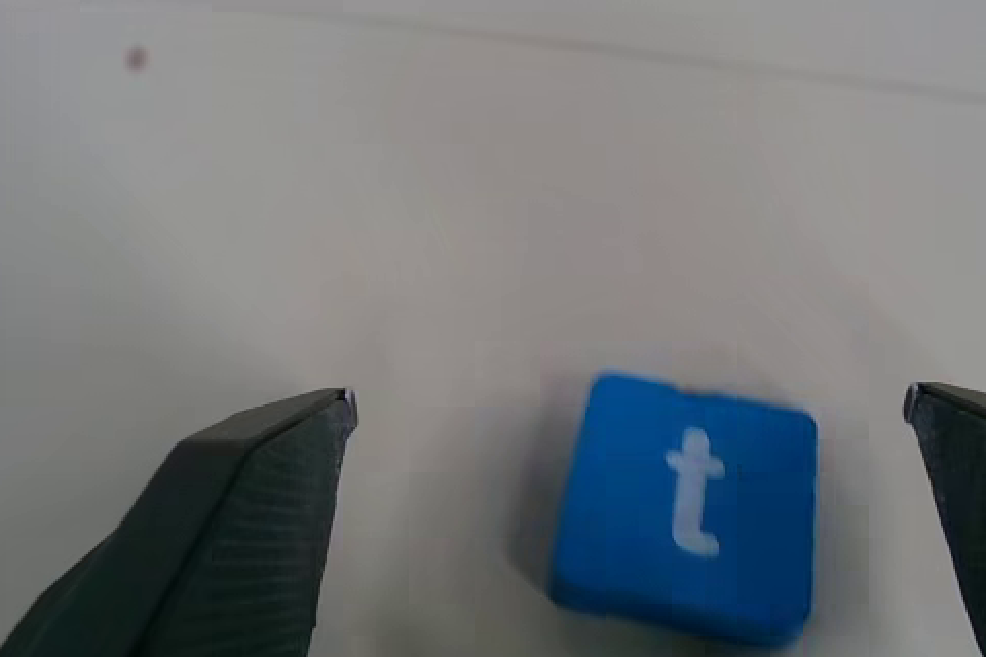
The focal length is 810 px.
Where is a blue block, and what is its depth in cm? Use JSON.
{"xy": [685, 532], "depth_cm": 10.2}
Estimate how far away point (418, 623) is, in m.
0.105
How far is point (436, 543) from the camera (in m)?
0.111
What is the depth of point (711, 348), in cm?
13.3
